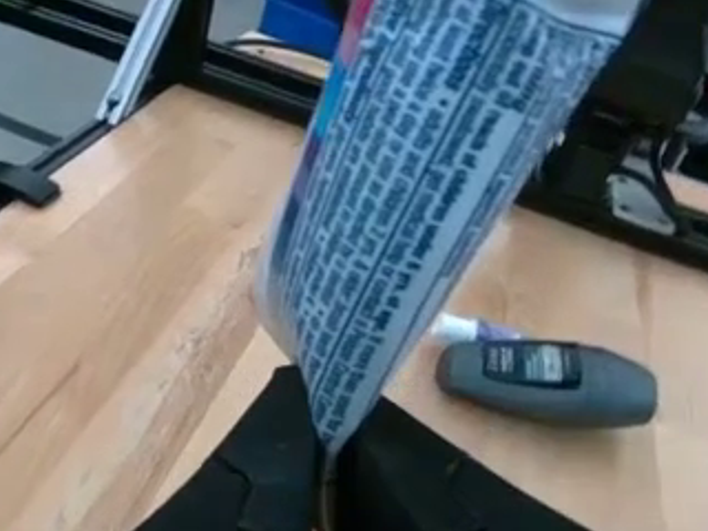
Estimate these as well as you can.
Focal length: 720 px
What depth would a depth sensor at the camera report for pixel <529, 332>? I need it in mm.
491

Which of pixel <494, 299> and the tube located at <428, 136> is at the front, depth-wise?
tube located at <428, 136>

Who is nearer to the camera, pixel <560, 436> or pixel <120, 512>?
pixel <120, 512>

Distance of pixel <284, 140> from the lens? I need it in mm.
614

